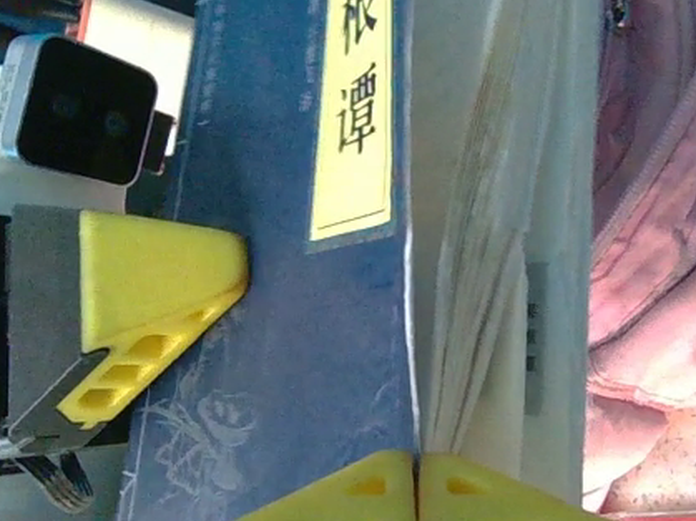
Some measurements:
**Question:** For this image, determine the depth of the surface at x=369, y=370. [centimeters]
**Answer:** It's 10cm away.

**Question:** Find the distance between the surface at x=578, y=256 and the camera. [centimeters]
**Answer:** About 11cm.

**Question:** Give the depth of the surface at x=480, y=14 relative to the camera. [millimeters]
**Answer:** Looks like 103mm.

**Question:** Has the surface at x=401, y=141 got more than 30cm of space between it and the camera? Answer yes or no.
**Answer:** No.

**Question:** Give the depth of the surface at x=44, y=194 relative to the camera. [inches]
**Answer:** Looks like 8in.

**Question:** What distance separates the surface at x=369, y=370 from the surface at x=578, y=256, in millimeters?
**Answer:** Best guess: 41mm.

